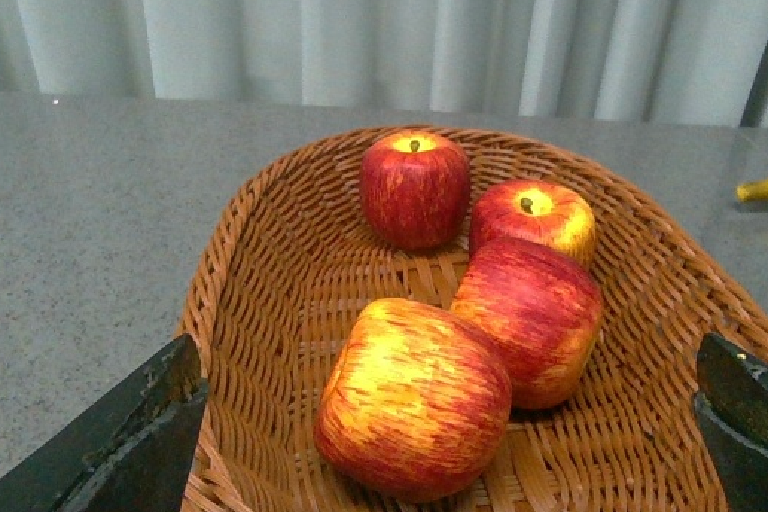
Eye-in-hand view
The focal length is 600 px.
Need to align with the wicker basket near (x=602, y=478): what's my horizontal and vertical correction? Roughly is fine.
8 cm to the right, then 14 cm down
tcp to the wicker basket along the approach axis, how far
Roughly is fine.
around 8 cm
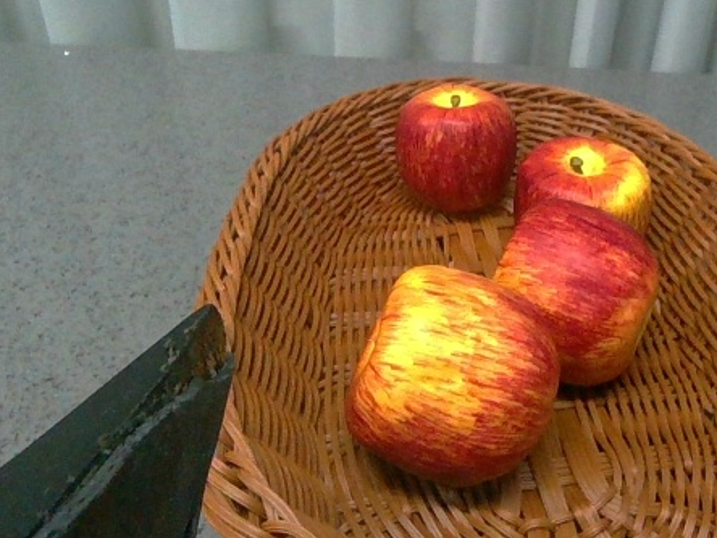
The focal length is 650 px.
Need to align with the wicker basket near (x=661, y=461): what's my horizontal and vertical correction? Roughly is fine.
8 cm to the right, then 14 cm down
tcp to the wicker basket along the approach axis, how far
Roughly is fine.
around 8 cm
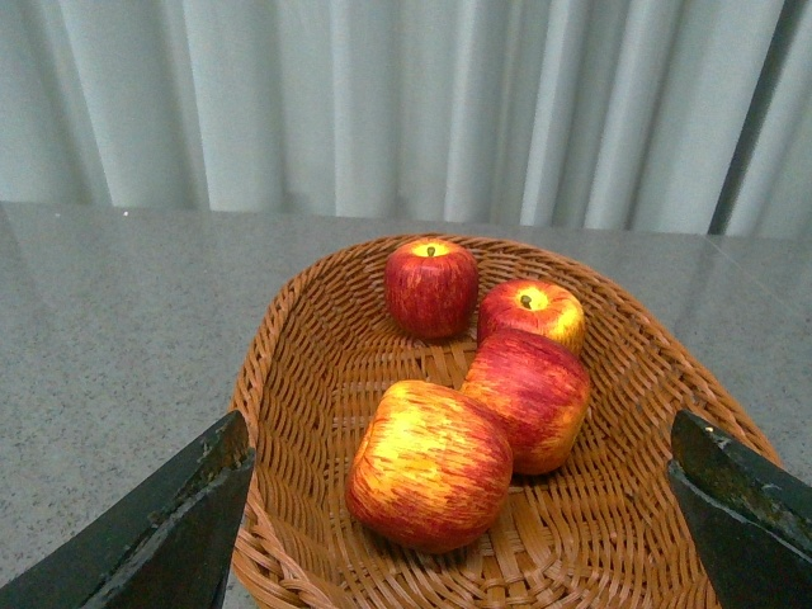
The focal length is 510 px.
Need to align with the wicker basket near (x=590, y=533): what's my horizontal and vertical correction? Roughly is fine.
8 cm to the right, then 14 cm down
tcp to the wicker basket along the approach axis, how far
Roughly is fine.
around 8 cm
